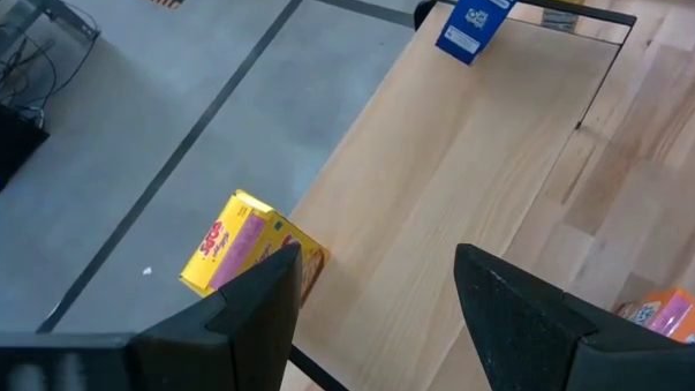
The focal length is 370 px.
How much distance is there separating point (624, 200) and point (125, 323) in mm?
1791

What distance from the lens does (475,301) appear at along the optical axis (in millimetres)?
91

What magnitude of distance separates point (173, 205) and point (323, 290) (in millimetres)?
1608

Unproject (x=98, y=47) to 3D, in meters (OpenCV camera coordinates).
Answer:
(-1.613, -0.956, 2.402)

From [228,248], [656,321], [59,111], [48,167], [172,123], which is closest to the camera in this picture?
[228,248]

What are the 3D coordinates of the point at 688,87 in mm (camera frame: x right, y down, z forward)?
(429, -136, 463)

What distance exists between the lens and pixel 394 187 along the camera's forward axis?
0.364 m

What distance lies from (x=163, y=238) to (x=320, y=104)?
0.941 meters

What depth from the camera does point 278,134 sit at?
1.722 meters

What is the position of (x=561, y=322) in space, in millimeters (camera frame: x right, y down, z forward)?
(36, 21, 62)

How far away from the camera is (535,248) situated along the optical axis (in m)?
0.445

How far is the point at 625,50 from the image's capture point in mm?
504

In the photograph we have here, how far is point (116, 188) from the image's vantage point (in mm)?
1896

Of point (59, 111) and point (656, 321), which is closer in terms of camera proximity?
point (656, 321)

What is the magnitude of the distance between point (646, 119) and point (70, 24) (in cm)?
302.6

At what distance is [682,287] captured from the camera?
389 mm

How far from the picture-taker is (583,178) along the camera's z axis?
1.504 ft

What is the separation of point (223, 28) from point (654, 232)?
88.15 inches

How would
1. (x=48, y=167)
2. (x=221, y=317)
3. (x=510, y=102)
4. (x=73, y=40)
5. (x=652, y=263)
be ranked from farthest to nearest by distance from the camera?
1. (x=73, y=40)
2. (x=48, y=167)
3. (x=652, y=263)
4. (x=510, y=102)
5. (x=221, y=317)

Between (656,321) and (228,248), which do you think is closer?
(228,248)

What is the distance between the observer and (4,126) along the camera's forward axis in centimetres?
201.8

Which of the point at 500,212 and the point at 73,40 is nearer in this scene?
the point at 500,212

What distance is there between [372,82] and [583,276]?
139.6 centimetres
